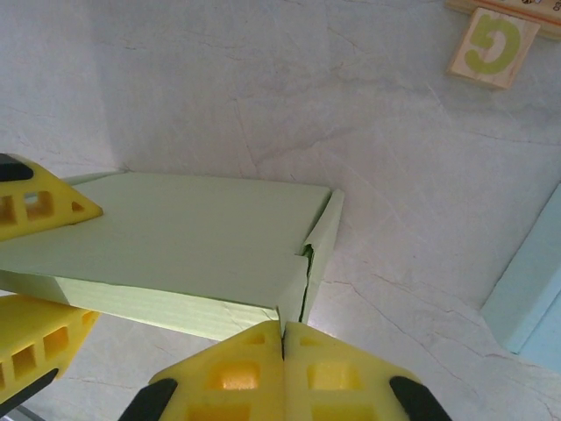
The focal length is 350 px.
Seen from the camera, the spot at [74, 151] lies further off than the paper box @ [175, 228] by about 11 cm.
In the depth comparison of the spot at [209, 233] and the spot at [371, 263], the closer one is the spot at [209, 233].
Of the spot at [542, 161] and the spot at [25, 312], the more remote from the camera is the spot at [542, 161].
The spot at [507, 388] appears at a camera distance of 21 cm.
